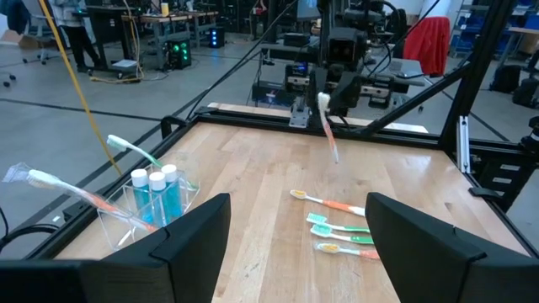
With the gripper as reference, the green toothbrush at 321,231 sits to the right.
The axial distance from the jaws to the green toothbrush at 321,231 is 29.0 centimeters.
